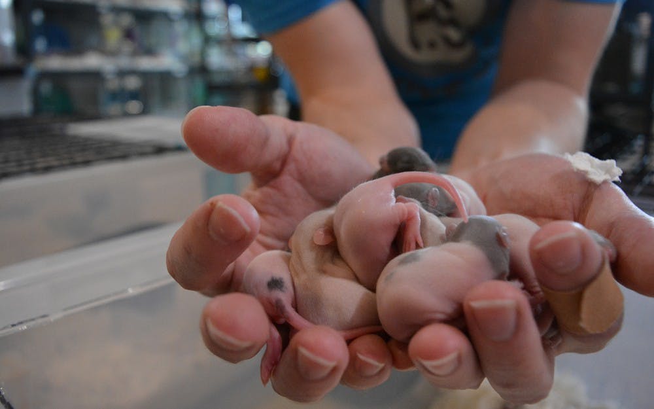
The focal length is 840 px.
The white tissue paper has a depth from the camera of 37.0 cm.
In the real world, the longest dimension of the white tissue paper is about 2.6 cm.
